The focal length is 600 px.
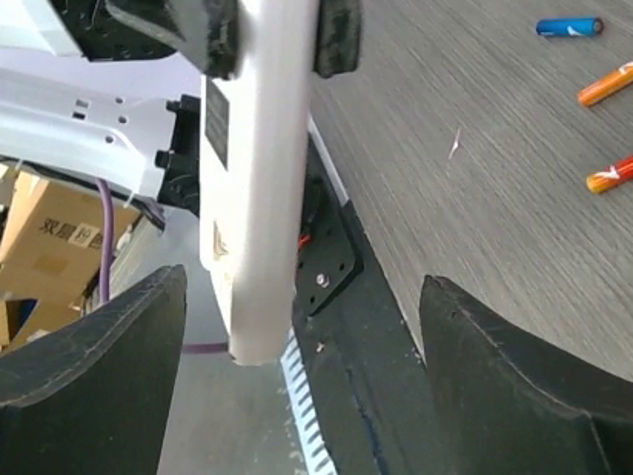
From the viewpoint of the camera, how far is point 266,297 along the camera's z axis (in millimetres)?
139

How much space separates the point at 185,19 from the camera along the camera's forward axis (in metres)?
0.129

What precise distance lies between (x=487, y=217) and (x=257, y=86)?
28.8 centimetres

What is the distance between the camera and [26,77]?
0.413 m

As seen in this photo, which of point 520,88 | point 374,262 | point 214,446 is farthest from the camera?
point 214,446

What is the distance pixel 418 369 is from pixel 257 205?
0.284m

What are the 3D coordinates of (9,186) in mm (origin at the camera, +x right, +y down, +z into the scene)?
(-594, -99, 1152)

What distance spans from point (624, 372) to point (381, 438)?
0.164m

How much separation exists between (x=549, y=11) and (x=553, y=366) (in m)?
0.363

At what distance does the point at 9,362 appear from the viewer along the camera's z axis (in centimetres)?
8.6

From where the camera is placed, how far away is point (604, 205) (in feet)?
1.038

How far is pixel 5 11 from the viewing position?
0.293 m

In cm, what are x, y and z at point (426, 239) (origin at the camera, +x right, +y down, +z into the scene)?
(7.6, 0.1, 41.6)

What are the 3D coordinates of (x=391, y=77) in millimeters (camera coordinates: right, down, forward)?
(64, -137, 510)

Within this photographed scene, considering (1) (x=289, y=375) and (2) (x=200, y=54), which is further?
(1) (x=289, y=375)

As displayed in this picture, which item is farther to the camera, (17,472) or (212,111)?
(212,111)

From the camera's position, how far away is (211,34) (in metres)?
0.112

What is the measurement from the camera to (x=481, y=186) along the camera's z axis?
15.36 inches

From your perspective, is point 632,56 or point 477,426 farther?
point 632,56

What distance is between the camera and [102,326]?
10.1 centimetres

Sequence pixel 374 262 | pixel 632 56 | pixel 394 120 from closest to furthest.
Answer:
pixel 632 56, pixel 374 262, pixel 394 120

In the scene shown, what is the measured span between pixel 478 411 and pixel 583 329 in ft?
0.781

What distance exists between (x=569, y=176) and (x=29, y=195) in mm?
795
